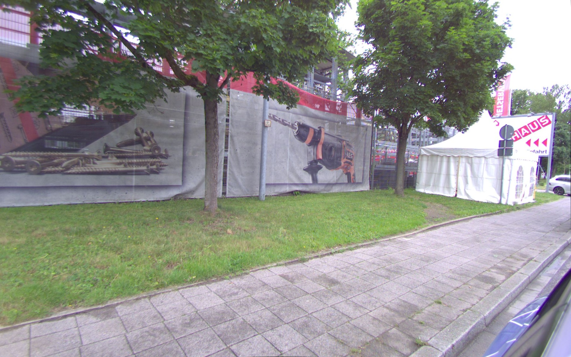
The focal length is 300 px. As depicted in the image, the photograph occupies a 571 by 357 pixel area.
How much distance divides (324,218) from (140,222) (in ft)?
13.2

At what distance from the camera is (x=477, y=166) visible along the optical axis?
13393 millimetres

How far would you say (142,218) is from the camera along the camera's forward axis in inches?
224

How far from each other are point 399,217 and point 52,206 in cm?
807

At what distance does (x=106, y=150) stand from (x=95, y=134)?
42cm

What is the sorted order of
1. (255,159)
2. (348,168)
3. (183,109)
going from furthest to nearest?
1. (348,168)
2. (255,159)
3. (183,109)

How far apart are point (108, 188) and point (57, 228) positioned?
281 centimetres

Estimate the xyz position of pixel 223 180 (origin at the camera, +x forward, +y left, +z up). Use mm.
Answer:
(10527, 2090, -181)

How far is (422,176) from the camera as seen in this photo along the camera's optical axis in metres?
15.4

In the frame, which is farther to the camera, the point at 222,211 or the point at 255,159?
the point at 255,159

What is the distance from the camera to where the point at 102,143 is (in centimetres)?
714

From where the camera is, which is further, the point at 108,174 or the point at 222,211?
the point at 108,174

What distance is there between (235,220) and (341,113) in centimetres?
818

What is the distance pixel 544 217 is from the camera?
989 cm

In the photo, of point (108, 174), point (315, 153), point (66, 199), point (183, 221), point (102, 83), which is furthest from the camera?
point (315, 153)

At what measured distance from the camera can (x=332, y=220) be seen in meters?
7.00

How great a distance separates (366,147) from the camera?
46.2 ft

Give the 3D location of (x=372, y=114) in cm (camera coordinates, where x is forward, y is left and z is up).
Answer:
(1417, -437, 277)

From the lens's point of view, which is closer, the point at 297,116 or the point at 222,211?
the point at 222,211

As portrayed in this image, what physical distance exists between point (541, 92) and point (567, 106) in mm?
6491

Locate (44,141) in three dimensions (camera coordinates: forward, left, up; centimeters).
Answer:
(642, 516, 70)

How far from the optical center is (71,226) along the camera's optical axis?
4.60 m

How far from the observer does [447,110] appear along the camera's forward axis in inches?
387
